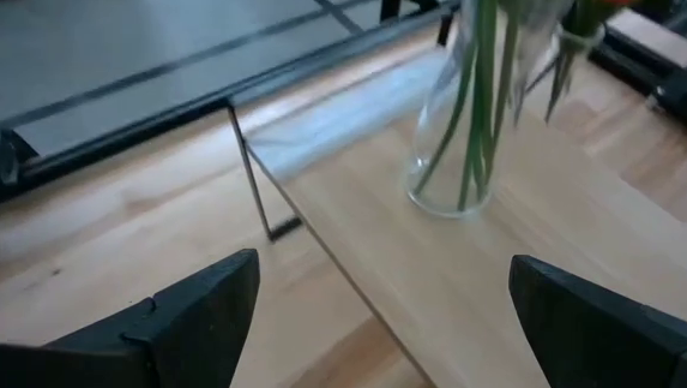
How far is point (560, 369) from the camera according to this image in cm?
8.3

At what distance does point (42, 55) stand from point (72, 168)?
192.6 centimetres

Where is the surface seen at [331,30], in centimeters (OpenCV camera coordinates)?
(-6.2, -86.5, 208.6)

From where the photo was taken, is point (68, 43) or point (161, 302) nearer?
point (161, 302)

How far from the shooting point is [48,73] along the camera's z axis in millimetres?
1809

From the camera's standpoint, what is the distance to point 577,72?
0.573 m

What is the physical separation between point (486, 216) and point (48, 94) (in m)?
2.076

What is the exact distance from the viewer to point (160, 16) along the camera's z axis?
6.891 feet

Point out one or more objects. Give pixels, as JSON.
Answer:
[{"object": "clear glass vase", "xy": [458, 130]}]

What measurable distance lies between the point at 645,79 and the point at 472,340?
0.560 m

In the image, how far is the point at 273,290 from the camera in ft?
1.216

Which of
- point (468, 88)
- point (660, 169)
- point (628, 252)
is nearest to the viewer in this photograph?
point (468, 88)

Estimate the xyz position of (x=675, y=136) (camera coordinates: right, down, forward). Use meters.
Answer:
(0.442, -0.077, 0.501)

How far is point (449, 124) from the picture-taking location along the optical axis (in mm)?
206

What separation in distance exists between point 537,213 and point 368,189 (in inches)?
4.44

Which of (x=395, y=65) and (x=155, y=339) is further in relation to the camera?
(x=395, y=65)

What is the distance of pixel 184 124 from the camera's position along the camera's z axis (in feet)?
1.595

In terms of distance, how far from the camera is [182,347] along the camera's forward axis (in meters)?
0.068
